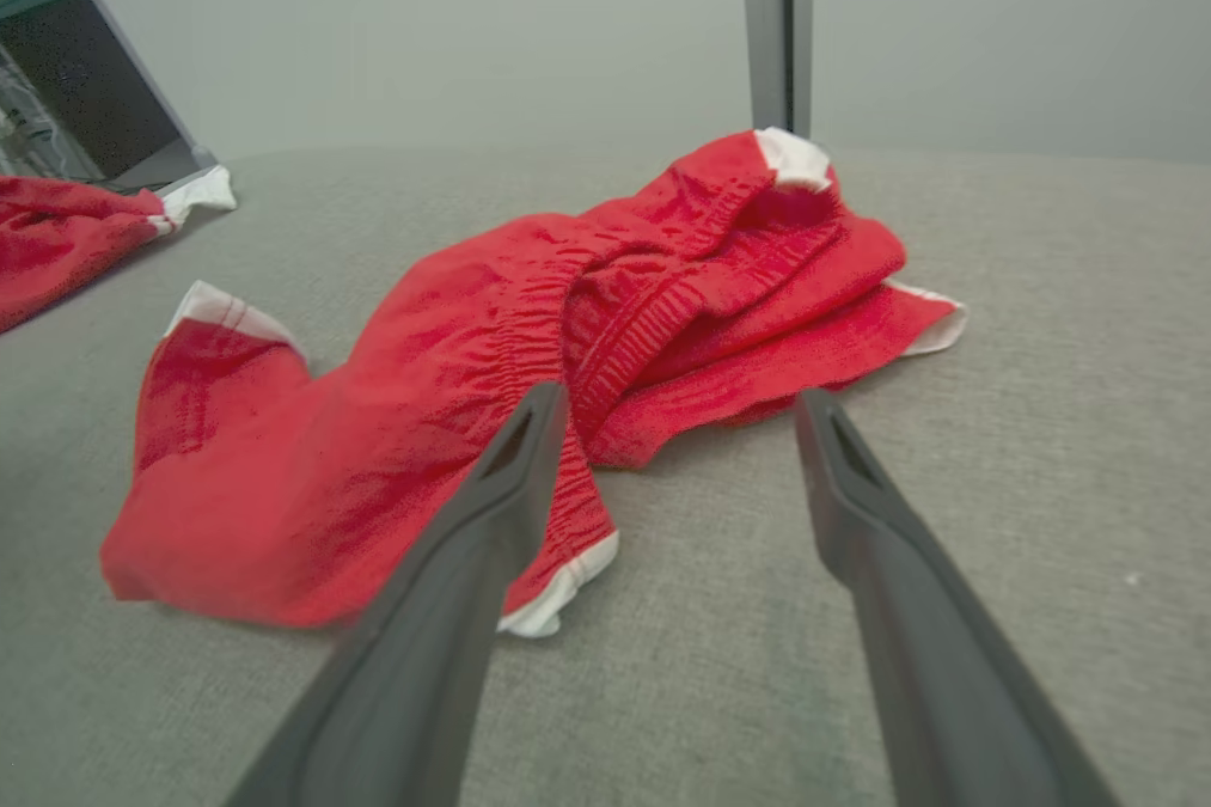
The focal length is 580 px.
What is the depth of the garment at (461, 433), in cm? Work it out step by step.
Actual span ~ 25.5 cm
Opposite edges: (111, 529), (947, 300)
Apparent span = sqrt((947 - 111)**2 + (529 - 300)**2) = 867 px
Depth = focal length * actual span / apparent span = 580 * 25.5 / 867 = 17.1 cm
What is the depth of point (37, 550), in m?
0.201
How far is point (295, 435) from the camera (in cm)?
16.9
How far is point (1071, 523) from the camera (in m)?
0.151
